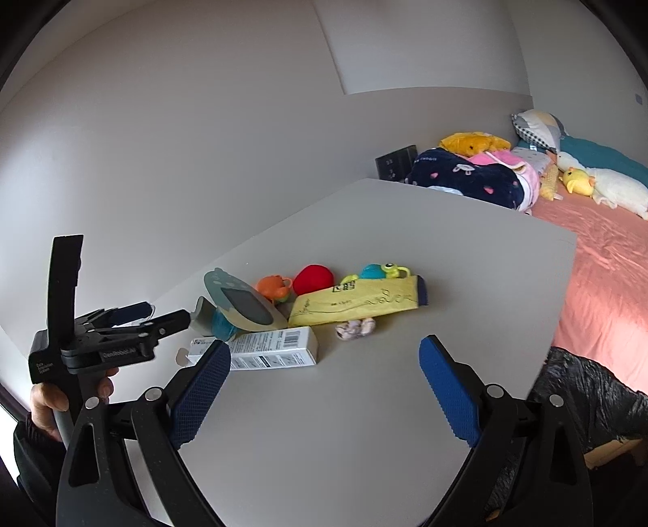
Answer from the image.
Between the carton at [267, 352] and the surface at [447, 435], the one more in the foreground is the surface at [447, 435].
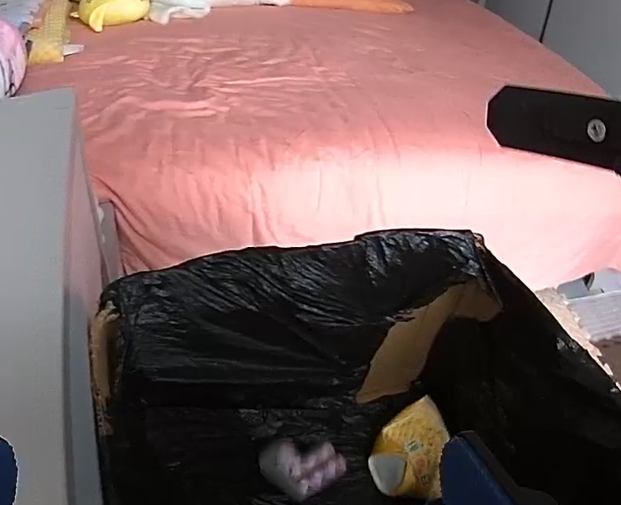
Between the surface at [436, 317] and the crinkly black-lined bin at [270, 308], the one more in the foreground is the crinkly black-lined bin at [270, 308].
